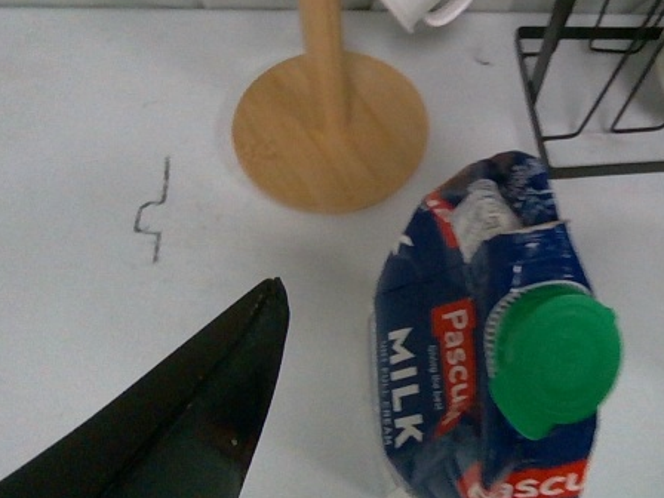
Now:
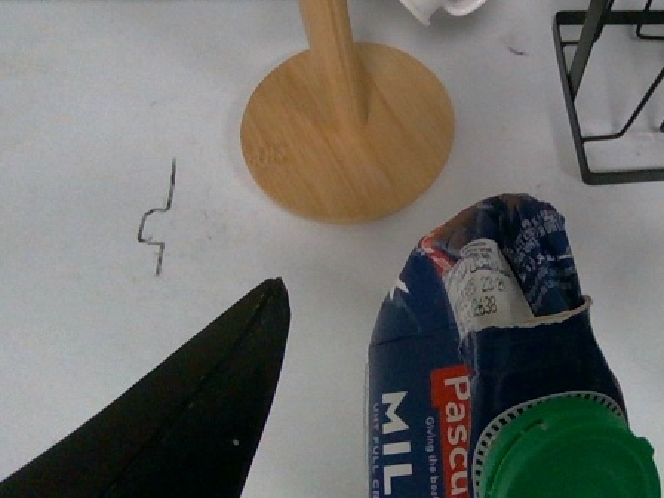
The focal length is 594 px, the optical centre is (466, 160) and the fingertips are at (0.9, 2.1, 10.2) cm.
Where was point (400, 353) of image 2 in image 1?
[404, 298]
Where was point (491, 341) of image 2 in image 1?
[497, 247]
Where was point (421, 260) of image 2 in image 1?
[424, 214]
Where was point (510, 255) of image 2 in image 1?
[505, 193]
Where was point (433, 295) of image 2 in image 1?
[434, 244]
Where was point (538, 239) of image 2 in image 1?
[527, 178]
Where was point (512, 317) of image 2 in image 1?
[513, 228]
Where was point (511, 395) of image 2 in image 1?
[514, 283]
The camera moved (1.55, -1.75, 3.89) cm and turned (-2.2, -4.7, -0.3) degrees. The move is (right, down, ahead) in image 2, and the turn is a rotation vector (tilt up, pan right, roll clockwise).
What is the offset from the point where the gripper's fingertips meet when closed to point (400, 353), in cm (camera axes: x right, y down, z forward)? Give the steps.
In image 1: (404, 298)
Lens distortion: small
Without the rotation = (404, 298) rotated by (2.2, 4.7, 0.3) degrees = (453, 273)
Parallax in y = 273 − 353 = -80 px
Pixels from centre = 273 − 160 = 113 px
Depth = (focal length × move down − pixels from centre × move ahead) ÷ parallax = (594 × (-1.75) − 113 × 3.89) ÷ (-80) = (-1039.5 − 439.57) ÷ (-80) = -1479.07 ÷ (-80) = 18.5 cm
Right of the camera = (x − centre x) × depth ÷ focal length = (400 − 466) × 18.5 ÷ 594 = -2.1 cm
Down from the camera = (y − centre y) × depth ÷ focal length = (353 − 160) × 18.5 ÷ 594 = 6.0 cm
Offset = (right, down, depth) − fingertips = (-2.1, 6.0, 18.5) − (0.9, 2.1, 10.2) = (-3.0, 3.9, 8.3) cm
If I closed now, would that point be between the fingertips? no
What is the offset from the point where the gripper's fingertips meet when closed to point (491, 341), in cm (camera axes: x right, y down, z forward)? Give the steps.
In image 1: (497, 247)
Lens distortion: small
Without the rotation = (497, 247) rotated by (2.2, 4.7, 0.3) degrees = (546, 225)
Parallax in y = 225 − 341 = -116 px
Pixels from centre = 225 − 160 = 65 px
Depth = (focal length × move down − pixels from centre × move ahead) ÷ parallax = (594 × (-1.75) − 65 × 3.89) ÷ (-116) = (-1039.5 − 252.85) ÷ (-116) = -1292.35 ÷ (-116) = 11.1 cm
Right of the camera = (x − centre x) × depth ÷ focal length = (491 − 466) × 11.1 ÷ 594 = 0.5 cm
Down from the camera = (y − centre y) × depth ÷ focal length = (341 − 160) × 11.1 ÷ 594 = 3.4 cm
Offset = (right, down, depth) − fingertips = (0.5, 3.4, 11.1) − (0.9, 2.1, 10.2) = (-0.4, 1.3, 0.9) cm
If I closed now, would that point be between the fingertips? maybe
